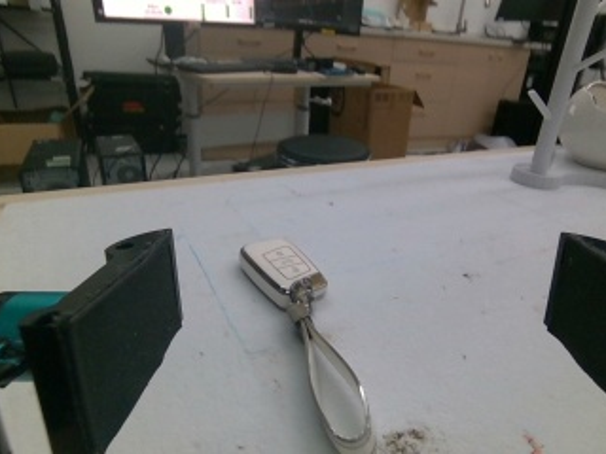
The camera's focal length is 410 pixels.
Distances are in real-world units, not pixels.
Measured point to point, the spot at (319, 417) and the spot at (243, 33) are 247.3 cm apart.
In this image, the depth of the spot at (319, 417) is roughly 18.0 cm.
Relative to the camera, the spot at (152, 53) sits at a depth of 291.5 cm.
